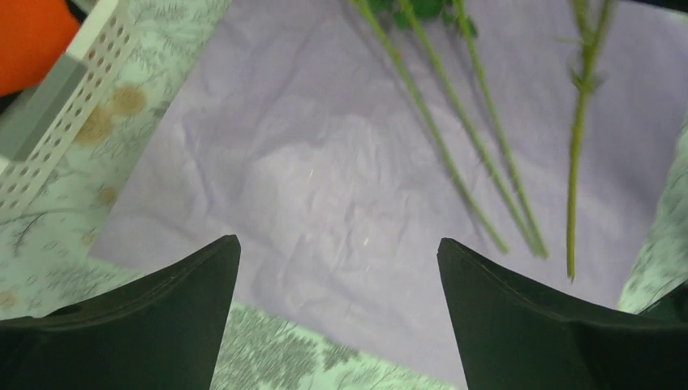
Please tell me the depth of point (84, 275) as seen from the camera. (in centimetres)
Its depth is about 30.7 centimetres.
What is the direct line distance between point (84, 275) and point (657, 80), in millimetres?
They're about 691 millimetres apart.
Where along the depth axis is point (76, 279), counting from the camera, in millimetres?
It's roughly 306 millimetres from the lens.
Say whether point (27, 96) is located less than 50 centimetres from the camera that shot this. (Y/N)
Y
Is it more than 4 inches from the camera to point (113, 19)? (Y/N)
Y
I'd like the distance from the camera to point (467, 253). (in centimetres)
Its depth is about 11.9 centimetres.
